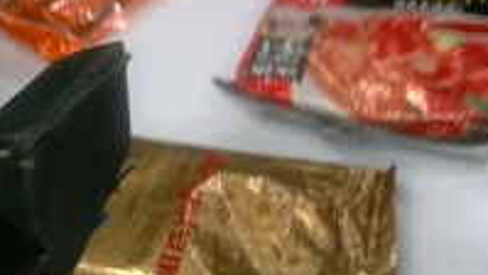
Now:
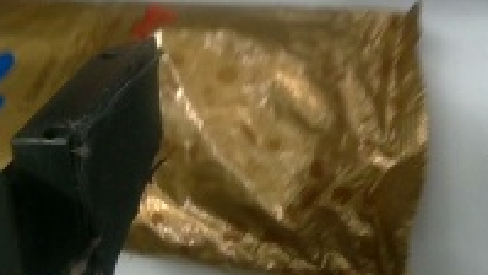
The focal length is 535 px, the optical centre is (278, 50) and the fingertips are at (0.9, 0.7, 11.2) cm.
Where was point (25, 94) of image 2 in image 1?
[123, 213]
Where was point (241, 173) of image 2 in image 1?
out of view
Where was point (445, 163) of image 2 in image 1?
out of view
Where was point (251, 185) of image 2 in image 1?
out of view
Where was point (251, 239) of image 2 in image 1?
out of view
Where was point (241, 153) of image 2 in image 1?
[271, 265]
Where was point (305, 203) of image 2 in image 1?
out of view
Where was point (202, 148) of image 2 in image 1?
[246, 260]
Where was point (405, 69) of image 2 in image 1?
[384, 212]
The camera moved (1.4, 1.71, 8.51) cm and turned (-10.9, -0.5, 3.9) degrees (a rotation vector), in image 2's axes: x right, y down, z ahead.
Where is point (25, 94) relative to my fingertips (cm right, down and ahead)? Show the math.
In image 1: (123, 213)
Lens distortion: small
Corrected for the turn = (123, 213) rotated by (10.9, 0.5, -3.9) degrees = (142, 116)
Disparity in x = 142 - 25 = 117 px
Pixels from centre = 142 - 278 = -136 px
Depth = (focal length * move right - pixels from centre * move ahead) / disparity = (535 * 1.4 - (-136) * 8.51) / 117 = (749 - (-1157.36)) / 117 = 1906.36 / 117 = 16.3 cm
Right of the camera = (x - centre x) * depth / focal length = (25 - 278) * 16.3 / 535 = -7.7 cm
Down from the camera = (y - centre y) * depth / focal length = (94 - 50) * 16.3 / 535 = 1.3 cm
From the fingertips = (right, down, depth) - fingertips = (-7.7, 1.3, 16.3) - (0.9, 0.7, 11.2) = (-8.6, 0.6, 5.1) cm
Between the fingers? no
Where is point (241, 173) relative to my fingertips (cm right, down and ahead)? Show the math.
In image 1: out of view, so can't triangulate
Depth by eye ~ 14.2 cm
Right of the camera = (x - centre x) * depth / focal length = (241 - 278) * 14.2 / 535 = -1.0 cm
Down from the camera = (y - centre y) * depth / focal length = (173 - 50) * 14.2 / 535 = 3.3 cm
From the fingertips = (right, down, depth) - fingertips = (-1.0, 3.3, 14.2) - (0.9, 0.7, 11.2) = (-1.9, 2.6, 3.0) cm
Between the fingers? no
